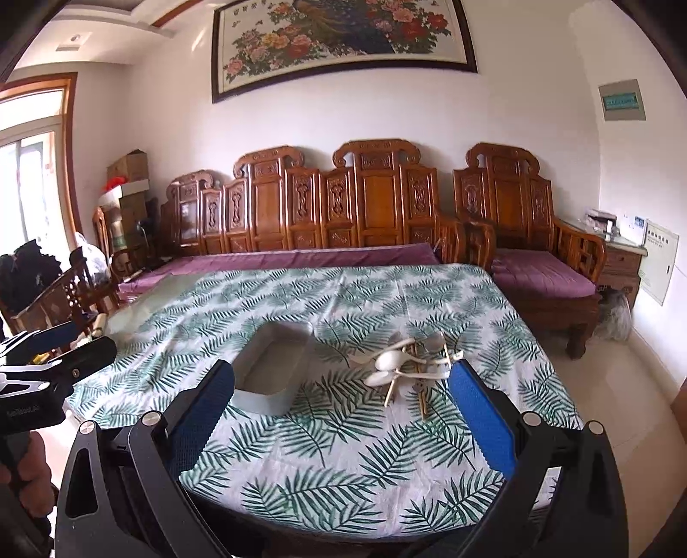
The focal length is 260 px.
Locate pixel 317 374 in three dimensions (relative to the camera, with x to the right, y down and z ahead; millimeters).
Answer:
(-45, 157, 475)

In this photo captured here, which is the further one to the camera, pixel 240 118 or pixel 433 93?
pixel 240 118

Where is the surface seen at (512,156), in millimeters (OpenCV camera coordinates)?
(1043, -817, 1215)

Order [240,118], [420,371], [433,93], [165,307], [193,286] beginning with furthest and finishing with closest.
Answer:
[240,118]
[433,93]
[193,286]
[165,307]
[420,371]

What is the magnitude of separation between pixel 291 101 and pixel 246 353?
5.283ft

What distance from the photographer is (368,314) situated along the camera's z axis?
0.654 m

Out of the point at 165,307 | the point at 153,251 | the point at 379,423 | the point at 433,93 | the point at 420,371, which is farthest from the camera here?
the point at 153,251

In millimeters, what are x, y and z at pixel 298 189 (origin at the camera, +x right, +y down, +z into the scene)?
(-268, -624, 1542)

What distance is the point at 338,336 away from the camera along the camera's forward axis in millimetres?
580

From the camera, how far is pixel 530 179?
48.24 inches

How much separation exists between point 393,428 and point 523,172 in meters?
1.648

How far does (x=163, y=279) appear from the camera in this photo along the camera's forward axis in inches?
41.14

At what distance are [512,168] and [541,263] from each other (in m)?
0.622

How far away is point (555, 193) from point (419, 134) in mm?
1013

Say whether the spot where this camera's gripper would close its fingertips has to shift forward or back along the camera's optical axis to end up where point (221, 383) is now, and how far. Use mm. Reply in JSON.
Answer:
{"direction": "back", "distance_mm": 31}

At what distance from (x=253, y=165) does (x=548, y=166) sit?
6.455 ft

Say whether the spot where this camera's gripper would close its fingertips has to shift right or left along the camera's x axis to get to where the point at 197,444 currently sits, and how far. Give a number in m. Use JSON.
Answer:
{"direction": "left", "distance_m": 0.053}

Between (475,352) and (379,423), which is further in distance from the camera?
(475,352)

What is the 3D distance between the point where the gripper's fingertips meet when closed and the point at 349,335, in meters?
0.456

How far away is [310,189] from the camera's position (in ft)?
5.023

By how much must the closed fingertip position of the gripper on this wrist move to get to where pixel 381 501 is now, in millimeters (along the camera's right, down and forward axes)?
(47, 222, 116)

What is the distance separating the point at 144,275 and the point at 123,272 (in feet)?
0.818

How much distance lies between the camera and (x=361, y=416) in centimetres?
37.8

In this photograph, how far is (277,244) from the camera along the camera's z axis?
1.644 meters

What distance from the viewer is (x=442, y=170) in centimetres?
139.4

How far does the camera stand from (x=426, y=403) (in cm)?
38.4

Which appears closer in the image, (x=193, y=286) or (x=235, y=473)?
(x=235, y=473)
